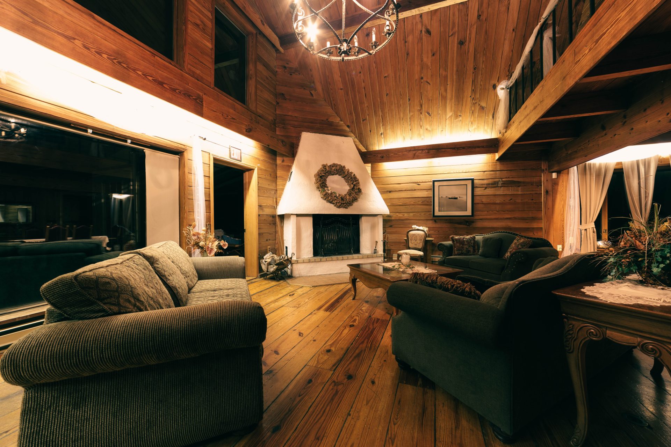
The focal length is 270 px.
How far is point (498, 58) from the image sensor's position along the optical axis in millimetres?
4230

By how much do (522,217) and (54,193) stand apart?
6.71 m

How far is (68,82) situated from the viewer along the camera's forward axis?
220cm

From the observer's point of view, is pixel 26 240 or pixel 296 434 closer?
pixel 296 434

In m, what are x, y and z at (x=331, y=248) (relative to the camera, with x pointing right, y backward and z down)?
(-0.09, -5.23, 0.50)

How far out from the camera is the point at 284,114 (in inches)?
198

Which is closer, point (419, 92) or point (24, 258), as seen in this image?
point (24, 258)

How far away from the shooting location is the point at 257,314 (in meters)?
1.16

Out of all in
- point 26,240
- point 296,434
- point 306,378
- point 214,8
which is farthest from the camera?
point 214,8

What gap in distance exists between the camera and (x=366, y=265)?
3408 millimetres

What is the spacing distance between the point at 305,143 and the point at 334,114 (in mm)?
1009

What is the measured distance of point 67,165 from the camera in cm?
227

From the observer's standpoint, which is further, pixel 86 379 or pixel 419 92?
pixel 419 92

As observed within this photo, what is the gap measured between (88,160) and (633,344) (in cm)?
381

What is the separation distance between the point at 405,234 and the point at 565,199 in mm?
2981

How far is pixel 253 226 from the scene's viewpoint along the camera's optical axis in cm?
461

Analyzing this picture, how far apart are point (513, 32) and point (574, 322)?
458cm

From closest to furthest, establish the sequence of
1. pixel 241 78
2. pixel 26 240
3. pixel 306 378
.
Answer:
pixel 306 378, pixel 26 240, pixel 241 78

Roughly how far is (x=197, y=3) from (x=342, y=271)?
4443 millimetres

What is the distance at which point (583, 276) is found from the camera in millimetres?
1360

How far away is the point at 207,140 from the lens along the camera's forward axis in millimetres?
3641

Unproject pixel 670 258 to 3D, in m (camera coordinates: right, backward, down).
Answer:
(1.46, -1.16, 0.15)

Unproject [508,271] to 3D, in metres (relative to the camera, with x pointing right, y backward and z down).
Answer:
(2.15, -3.30, 0.60)
